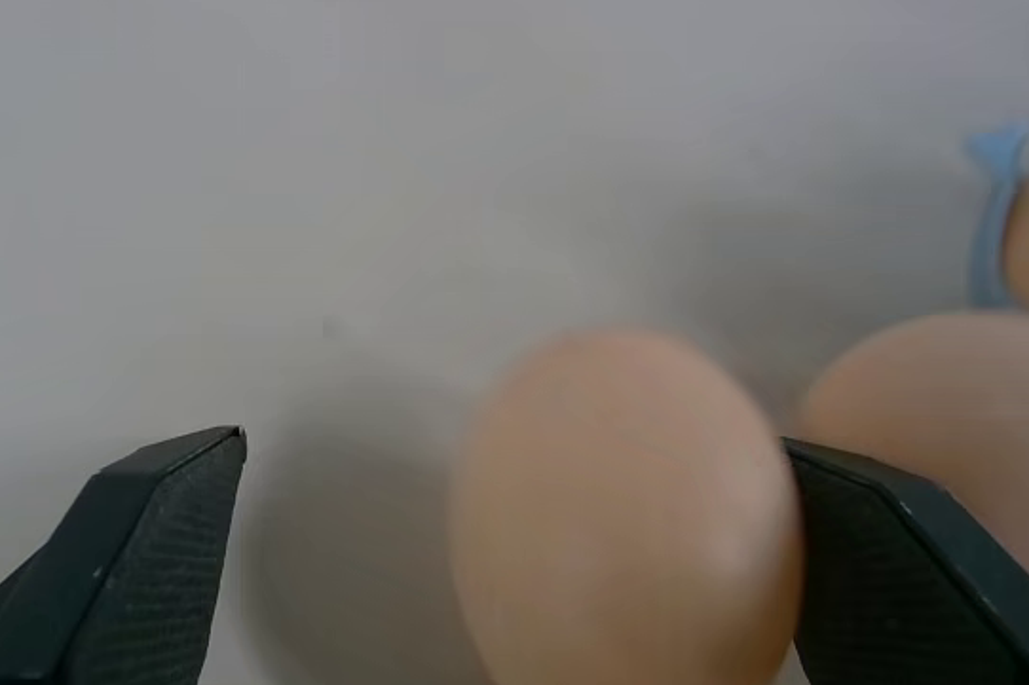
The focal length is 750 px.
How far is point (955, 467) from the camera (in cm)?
8.7
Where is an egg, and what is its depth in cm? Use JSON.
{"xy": [627, 539], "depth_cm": 7.4}
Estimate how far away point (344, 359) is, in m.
0.123
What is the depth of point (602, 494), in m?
0.077
